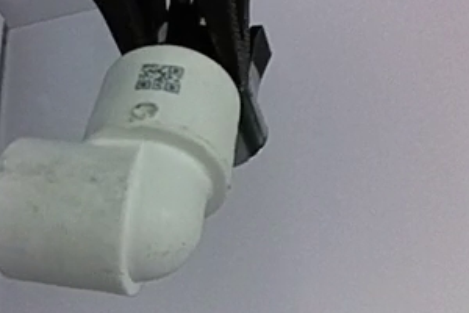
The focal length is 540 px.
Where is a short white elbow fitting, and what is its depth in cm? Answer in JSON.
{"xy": [105, 213], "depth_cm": 10.0}
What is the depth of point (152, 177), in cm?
10.8
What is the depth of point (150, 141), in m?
0.114
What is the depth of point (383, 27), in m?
0.792
